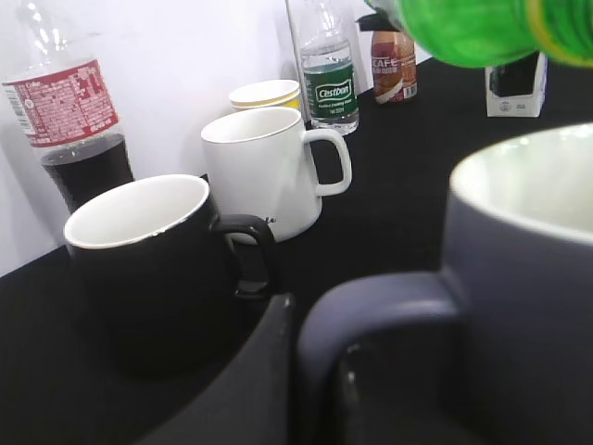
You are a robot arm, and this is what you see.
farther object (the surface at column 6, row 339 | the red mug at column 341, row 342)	No red mug visible
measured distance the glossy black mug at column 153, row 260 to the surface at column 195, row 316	1.5 inches
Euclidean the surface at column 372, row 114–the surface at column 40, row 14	15.1 inches
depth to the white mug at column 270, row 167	12.9 inches
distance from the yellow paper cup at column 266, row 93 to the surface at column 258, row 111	3.0 inches
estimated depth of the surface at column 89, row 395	9.5 inches
